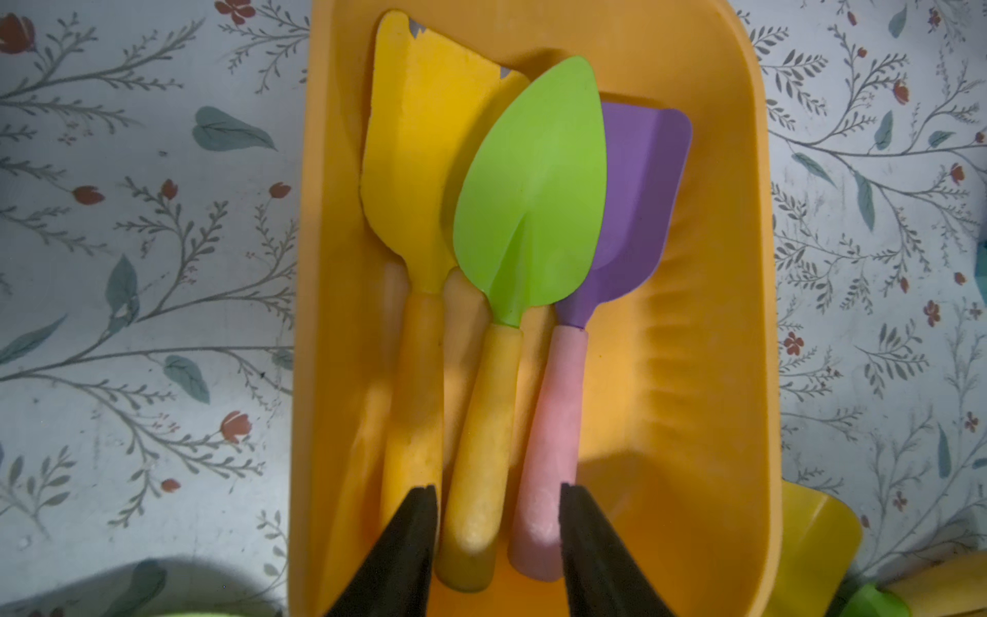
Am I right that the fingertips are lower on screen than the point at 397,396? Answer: yes
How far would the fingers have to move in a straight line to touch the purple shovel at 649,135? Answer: 6.3 in
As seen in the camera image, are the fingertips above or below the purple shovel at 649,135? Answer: below
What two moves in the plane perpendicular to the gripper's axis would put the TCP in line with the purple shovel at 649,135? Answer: right 2.9 in / up 3.2 in
